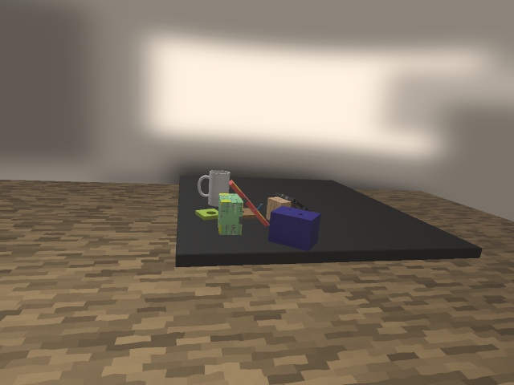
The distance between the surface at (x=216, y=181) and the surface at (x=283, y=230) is 35.0 centimeters.
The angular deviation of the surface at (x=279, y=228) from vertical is 0°.
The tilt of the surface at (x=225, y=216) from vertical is 0°.
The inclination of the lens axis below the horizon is 13°.
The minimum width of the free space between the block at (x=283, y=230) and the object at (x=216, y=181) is 27.3 centimeters.
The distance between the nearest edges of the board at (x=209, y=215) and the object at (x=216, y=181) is 6.1 centimeters.
